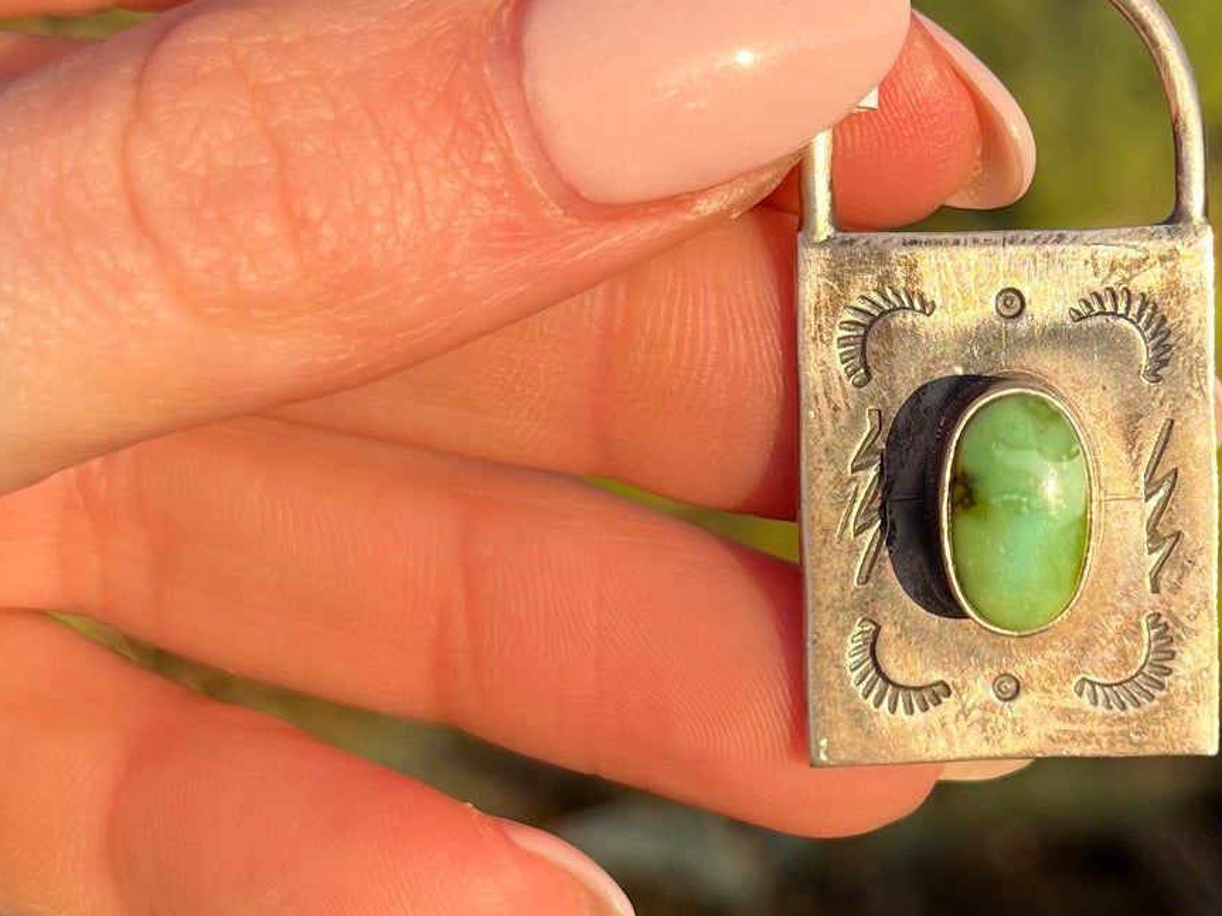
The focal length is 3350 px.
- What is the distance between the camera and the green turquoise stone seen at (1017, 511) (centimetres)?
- 16.2 cm.
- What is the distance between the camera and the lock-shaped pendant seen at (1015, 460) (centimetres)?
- 16.2 cm.
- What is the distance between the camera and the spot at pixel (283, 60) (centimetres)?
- 15.3 cm.
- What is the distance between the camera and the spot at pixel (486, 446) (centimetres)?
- 19.2 cm.
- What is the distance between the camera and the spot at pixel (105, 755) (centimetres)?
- 18.8 cm.
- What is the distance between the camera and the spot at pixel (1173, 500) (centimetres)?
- 17.2 cm.
